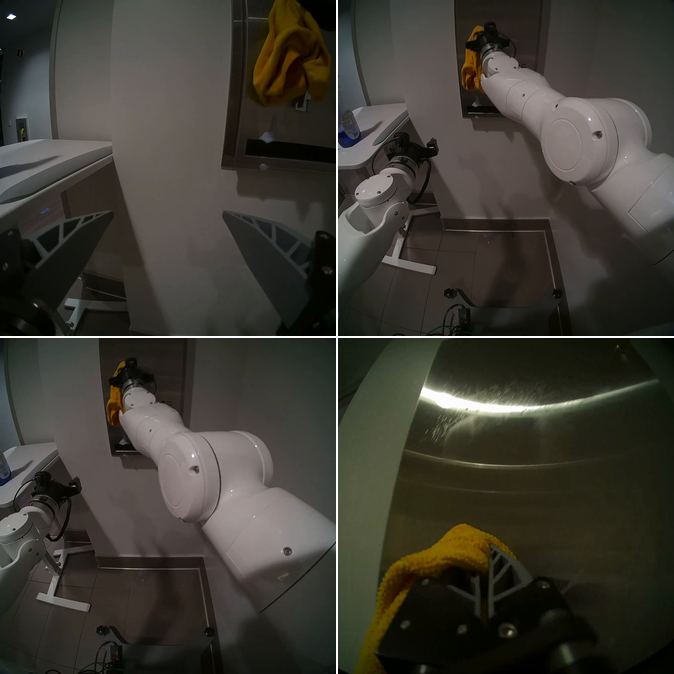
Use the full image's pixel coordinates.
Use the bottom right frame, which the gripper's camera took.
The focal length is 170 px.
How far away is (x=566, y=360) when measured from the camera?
0.536ft

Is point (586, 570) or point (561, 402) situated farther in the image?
point (561, 402)

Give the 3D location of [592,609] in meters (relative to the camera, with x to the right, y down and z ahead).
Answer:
(0.059, 0.068, 0.103)

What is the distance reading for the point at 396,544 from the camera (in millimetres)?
131

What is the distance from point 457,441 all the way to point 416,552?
0.108 m

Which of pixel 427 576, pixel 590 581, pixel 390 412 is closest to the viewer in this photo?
pixel 427 576

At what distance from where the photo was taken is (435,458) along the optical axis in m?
0.148

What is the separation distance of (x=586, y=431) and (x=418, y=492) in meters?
0.157

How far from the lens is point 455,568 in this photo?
0.267ft

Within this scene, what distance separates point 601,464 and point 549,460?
0.133 ft

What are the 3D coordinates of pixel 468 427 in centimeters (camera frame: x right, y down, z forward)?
(-3.5, -7.7, 15.3)

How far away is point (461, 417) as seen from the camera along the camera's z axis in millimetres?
158

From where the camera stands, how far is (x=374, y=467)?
8.61 inches

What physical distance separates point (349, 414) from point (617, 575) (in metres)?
0.545

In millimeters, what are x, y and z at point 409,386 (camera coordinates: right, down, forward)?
(-180, -232, 263)

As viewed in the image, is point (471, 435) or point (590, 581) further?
point (471, 435)

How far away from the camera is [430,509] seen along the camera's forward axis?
5.31 inches

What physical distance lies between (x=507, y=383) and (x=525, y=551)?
16.7 centimetres

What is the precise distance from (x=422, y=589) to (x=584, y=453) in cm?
14.3

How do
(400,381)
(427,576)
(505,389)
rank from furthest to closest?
(400,381) → (505,389) → (427,576)

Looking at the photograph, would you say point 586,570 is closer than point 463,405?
Yes

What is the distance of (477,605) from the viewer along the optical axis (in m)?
0.063

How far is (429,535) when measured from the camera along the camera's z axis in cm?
12.9
